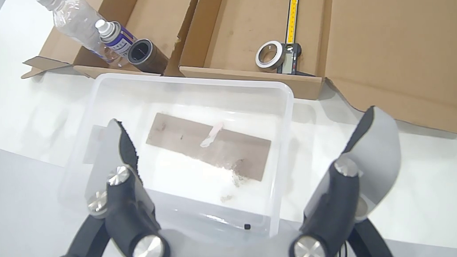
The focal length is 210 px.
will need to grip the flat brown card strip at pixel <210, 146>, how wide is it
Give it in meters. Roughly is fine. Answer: It's about 0.06 meters across.
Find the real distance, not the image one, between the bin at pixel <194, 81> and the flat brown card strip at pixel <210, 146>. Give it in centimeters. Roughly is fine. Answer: Somewhere around 11 centimeters.
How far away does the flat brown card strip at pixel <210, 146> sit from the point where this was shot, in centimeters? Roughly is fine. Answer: Approximately 34 centimeters.
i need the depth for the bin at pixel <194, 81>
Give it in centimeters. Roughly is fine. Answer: Estimated at 29 centimeters.
